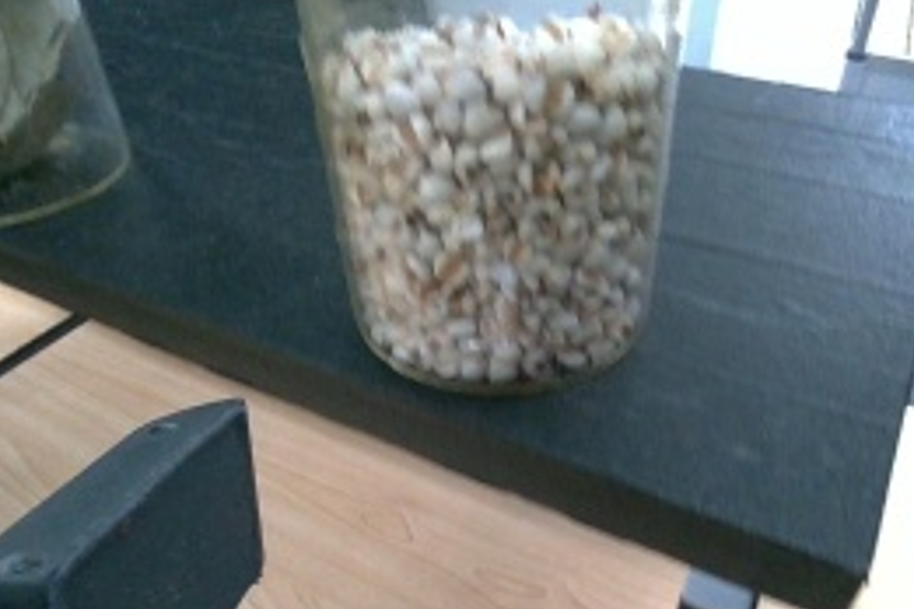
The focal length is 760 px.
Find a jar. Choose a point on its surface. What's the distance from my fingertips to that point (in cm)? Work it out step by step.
Where the fingertips would meet: pixel (590, 432), depth ≈ 11.2 cm
Jar: pixel (492, 71), depth ≈ 11.3 cm
Ahead = object depth - fingertip depth = 11.3 - 11.2 = 0.1 cm
Right of the fingertips ≈ -1.5 cm
Down from the fingertips ≈ -5.4 cm
Straight-line distance = sqrt(ahead^2 + right^2 + down^2) = sqrt(0.1^2 + (-1.5)^2 + (-5.4)^2) = 5.6 cm
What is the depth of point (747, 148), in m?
0.228
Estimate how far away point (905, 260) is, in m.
0.183
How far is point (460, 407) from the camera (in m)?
0.145
